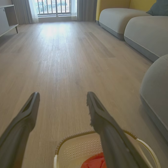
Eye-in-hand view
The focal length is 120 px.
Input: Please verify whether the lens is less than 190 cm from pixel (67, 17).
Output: No
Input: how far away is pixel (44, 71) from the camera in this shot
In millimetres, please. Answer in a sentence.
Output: Pixel (44, 71) is at a depth of 1069 mm.
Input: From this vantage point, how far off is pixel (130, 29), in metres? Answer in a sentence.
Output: From where the picture was taken, pixel (130, 29) is about 1.515 m away.
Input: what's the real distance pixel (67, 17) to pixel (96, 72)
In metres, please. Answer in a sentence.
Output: Taking depth into account, pixel (67, 17) and pixel (96, 72) are 2.808 m apart.
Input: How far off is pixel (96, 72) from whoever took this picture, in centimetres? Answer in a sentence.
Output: Seen from the camera, pixel (96, 72) lies at a depth of 109.0 cm.
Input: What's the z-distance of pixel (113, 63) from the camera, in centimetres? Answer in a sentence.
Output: Pixel (113, 63) appears at a camera distance of 124.0 cm.
